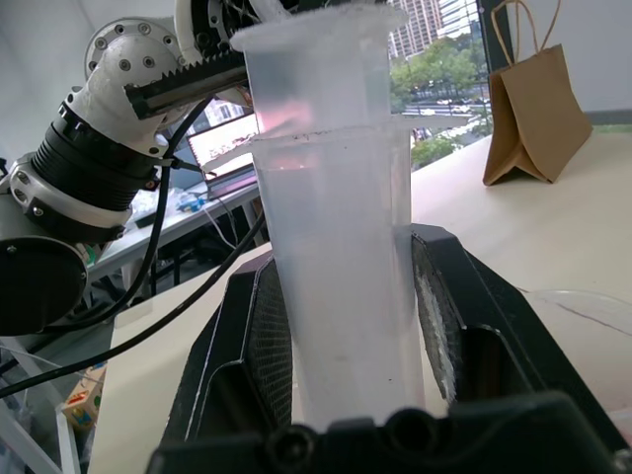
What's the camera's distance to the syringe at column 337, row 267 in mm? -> 86 millimeters
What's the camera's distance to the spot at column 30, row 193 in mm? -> 217 millimeters
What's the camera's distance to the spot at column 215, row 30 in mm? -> 152 millimeters
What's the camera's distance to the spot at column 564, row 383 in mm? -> 63 millimeters
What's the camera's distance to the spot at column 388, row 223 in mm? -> 85 millimeters
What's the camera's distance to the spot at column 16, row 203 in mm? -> 220 millimeters
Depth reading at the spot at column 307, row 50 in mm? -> 77 millimeters
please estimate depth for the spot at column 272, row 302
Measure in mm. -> 84 millimeters
